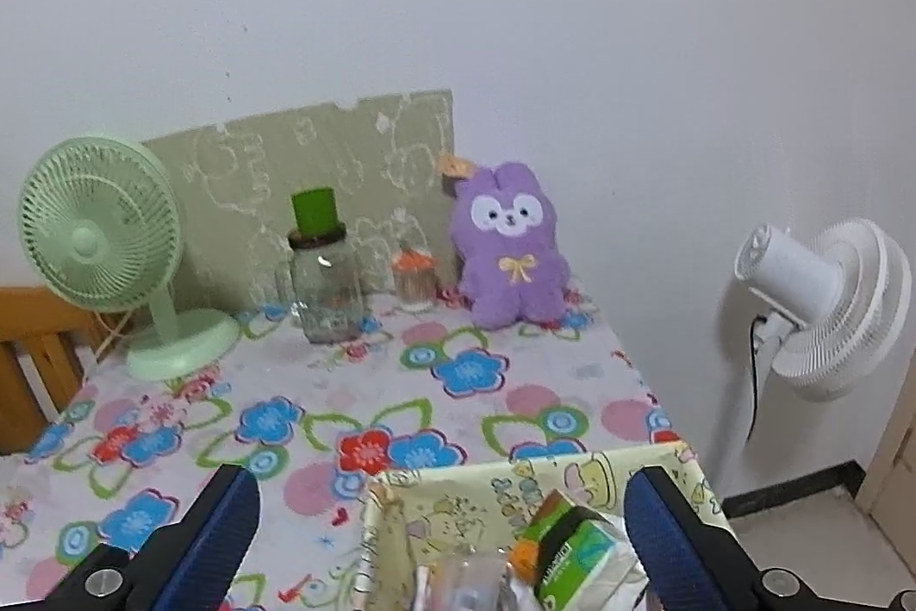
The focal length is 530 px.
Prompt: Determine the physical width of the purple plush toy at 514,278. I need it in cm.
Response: 12.1 centimetres

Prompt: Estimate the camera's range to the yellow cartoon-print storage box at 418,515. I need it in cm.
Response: 31.5 centimetres

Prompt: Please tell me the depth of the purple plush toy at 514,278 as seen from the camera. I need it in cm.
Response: 63.0 centimetres

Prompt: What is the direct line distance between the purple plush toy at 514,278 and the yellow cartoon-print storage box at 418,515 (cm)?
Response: 37.5 centimetres

